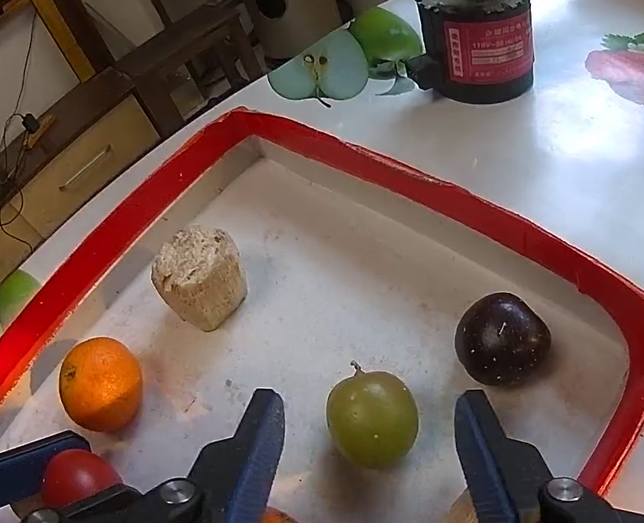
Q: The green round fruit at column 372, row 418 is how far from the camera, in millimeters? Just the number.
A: 119
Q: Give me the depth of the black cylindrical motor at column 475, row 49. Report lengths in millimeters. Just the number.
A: 197
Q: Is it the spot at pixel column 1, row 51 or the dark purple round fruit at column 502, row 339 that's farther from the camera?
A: spot at pixel column 1, row 51
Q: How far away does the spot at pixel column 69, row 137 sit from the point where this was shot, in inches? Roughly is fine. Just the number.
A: 55
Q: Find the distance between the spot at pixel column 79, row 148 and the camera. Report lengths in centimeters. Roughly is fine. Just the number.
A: 144
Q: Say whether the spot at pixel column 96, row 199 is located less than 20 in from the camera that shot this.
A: yes
